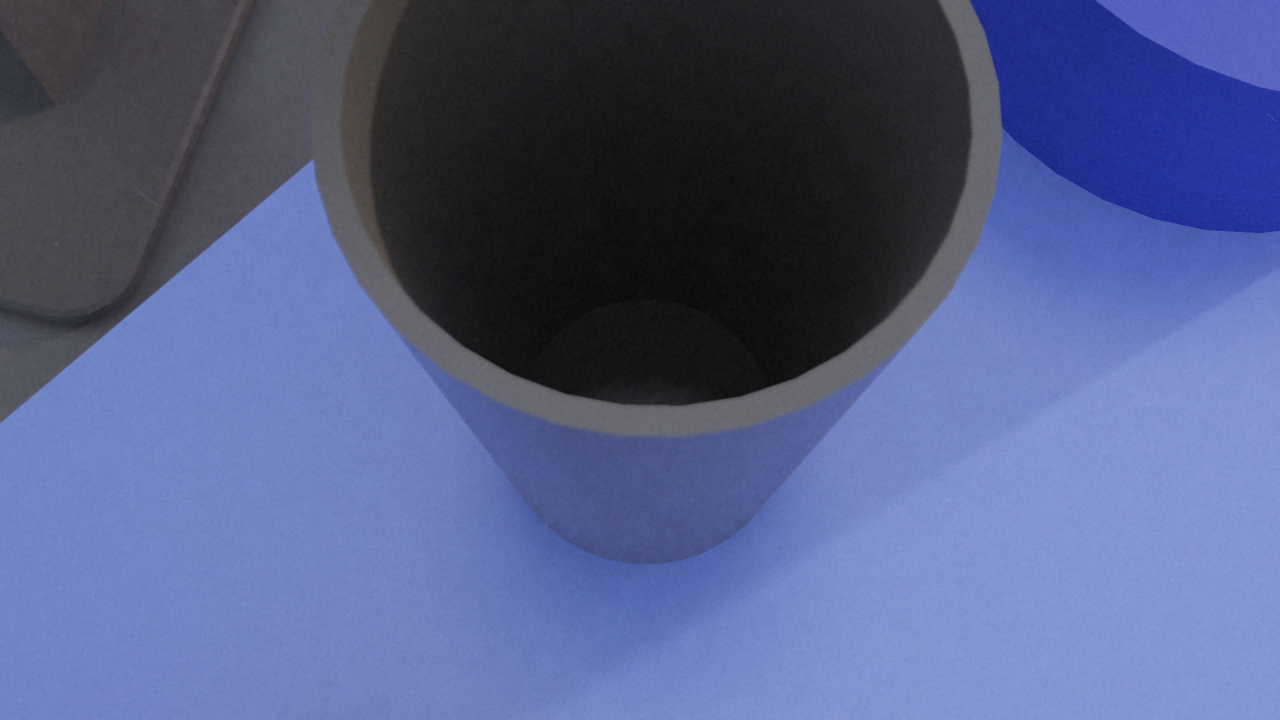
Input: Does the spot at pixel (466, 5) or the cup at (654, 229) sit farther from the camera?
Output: the cup at (654, 229)
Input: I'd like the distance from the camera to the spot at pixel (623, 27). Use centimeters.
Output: 19.2 centimeters
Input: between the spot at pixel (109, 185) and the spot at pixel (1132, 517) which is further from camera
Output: the spot at pixel (109, 185)
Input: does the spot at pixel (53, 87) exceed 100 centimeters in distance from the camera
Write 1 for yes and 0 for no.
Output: 0
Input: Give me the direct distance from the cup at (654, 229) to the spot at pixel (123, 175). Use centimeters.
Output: 40.4 centimeters
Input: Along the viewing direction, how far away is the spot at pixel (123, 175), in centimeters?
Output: 58.6 centimeters
